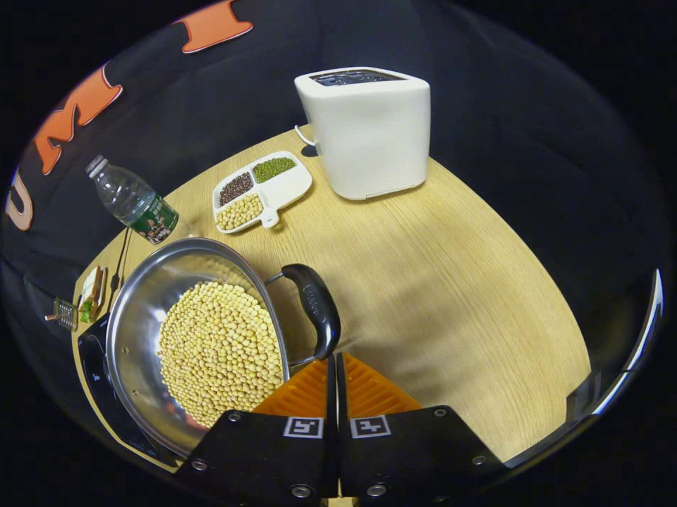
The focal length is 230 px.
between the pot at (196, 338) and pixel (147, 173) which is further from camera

Pixel (147, 173)

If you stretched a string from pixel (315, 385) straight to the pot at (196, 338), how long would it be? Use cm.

16.6 centimetres

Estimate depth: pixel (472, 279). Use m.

0.171 metres

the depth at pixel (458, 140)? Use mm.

458 millimetres

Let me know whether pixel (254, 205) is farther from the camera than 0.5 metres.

No

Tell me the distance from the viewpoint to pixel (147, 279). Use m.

0.194 metres

